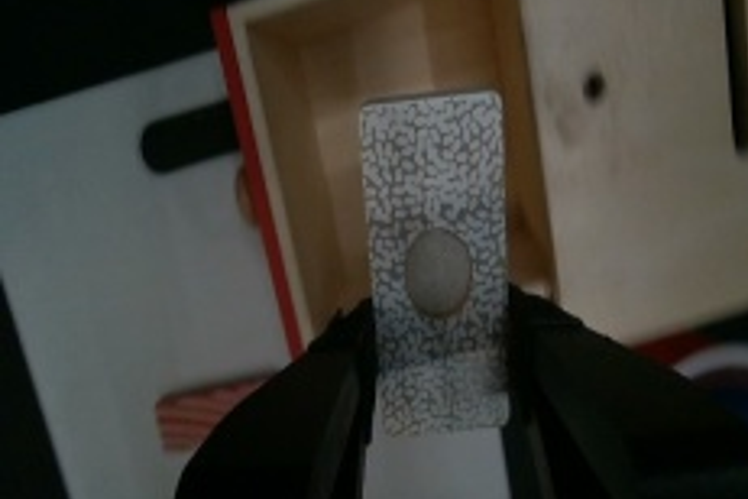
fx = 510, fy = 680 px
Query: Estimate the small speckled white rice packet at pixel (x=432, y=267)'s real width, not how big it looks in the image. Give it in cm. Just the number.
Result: 3.4
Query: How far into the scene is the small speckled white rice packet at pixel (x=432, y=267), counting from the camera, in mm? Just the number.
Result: 132
